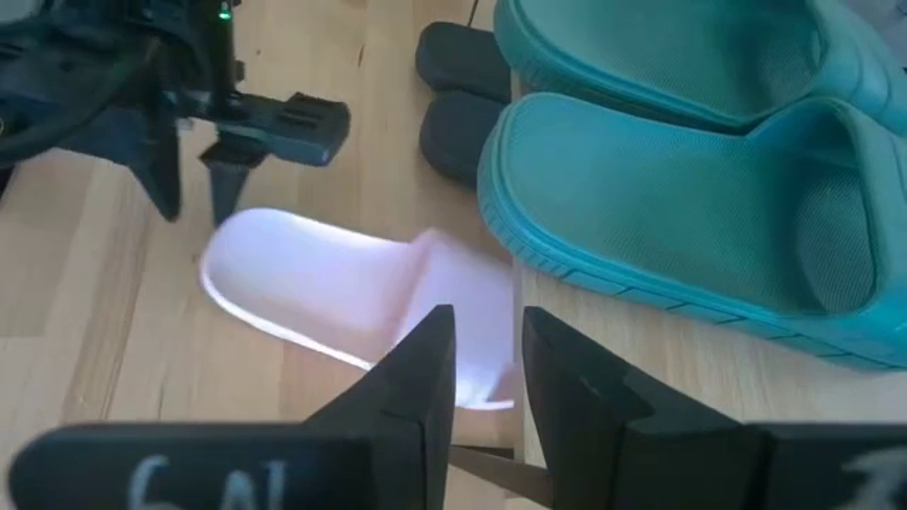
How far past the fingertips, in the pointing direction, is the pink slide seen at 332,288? 203mm from the fingertips.
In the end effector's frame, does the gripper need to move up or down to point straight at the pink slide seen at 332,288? You'd move down.
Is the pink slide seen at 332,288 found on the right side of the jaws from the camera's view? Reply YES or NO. NO
